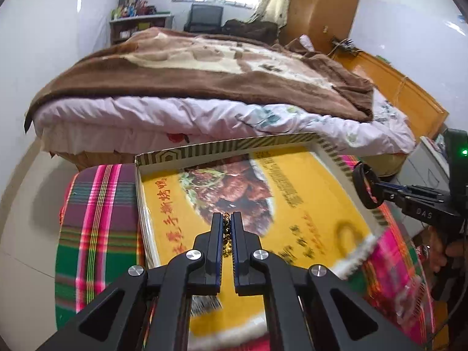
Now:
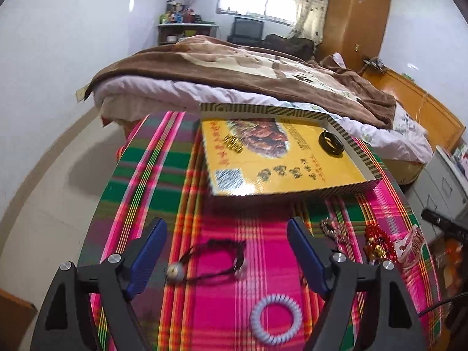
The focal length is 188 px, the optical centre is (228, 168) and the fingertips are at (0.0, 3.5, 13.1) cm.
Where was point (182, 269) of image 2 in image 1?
out of view
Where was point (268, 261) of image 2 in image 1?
out of view
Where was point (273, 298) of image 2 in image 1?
out of view
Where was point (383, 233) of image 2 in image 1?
[385, 297]
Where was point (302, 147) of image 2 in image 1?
[291, 203]
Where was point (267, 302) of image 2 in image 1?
out of view
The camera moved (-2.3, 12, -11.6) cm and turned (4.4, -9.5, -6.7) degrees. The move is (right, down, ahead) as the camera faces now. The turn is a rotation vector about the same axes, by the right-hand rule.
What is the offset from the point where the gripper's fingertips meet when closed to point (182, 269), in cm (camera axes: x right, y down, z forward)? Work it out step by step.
Match in image 1: out of view, so can't triangulate
Estimated depth: about 15.8 cm
Right of the camera: about -4.4 cm
Down from the camera: about 9.6 cm
Offset = (right, down, depth) - fingertips = (-4.4, 9.6, 15.8) - (0.0, 3.5, 13.1) = (-4.4, 6.1, 2.7) cm
Between the fingers? no
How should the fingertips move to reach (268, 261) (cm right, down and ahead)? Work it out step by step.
Match in image 1: out of view, so can't triangulate
Estimated depth: about 18.6 cm
Right of the camera: about 4.5 cm
Down from the camera: about 10.2 cm
Offset = (right, down, depth) - fingertips = (4.5, 10.2, 18.6) - (0.0, 3.5, 13.1) = (4.5, 6.7, 5.5) cm
Between the fingers? no
